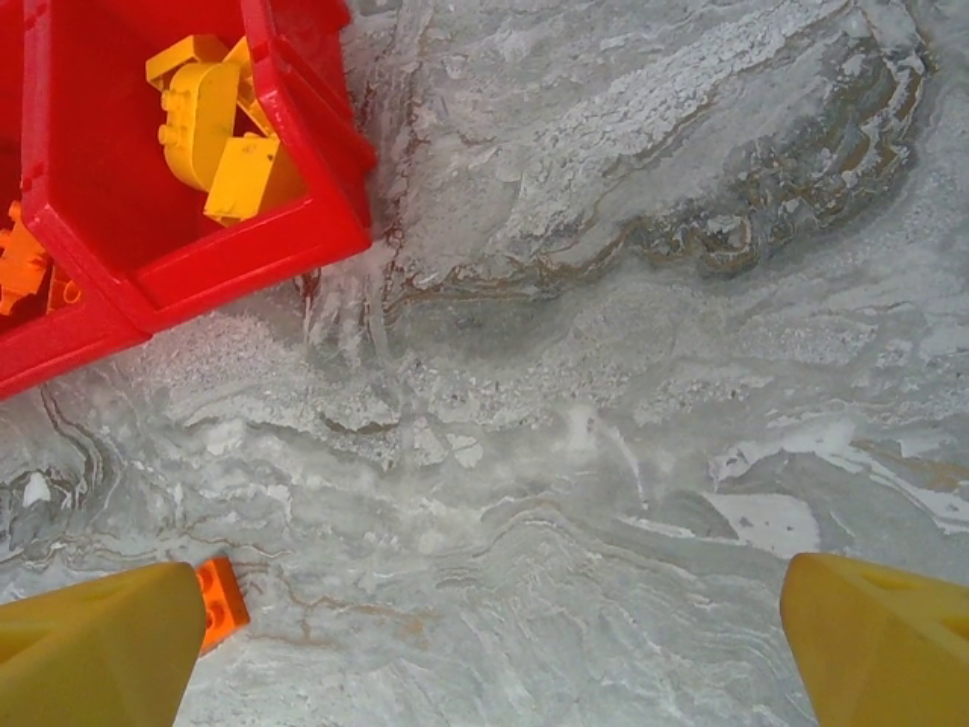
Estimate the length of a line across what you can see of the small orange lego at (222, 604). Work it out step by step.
Real size ≈ 3.3 cm
Edges: (219, 556), (225, 636)
Size in pixels = sqrt((225 - 219)^2 + (636 - 556)^2) = 80 px
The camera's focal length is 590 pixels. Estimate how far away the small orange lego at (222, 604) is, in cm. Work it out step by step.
Depth = focal length * real size / size in pixels = 590 * 3.3 / 80 = 24.3 cm
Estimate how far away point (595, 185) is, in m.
0.24
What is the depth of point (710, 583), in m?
0.19
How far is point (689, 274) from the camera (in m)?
0.22
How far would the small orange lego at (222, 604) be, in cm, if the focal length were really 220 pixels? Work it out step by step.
Depth = focal length * real size / size in pixels = 220 * 3.3 / 80 = 9.1 cm
